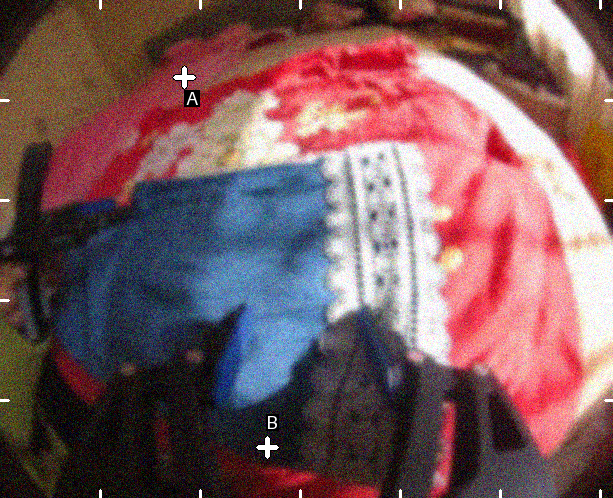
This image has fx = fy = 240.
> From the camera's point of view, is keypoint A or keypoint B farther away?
keypoint A
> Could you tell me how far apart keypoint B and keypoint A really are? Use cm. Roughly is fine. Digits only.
109
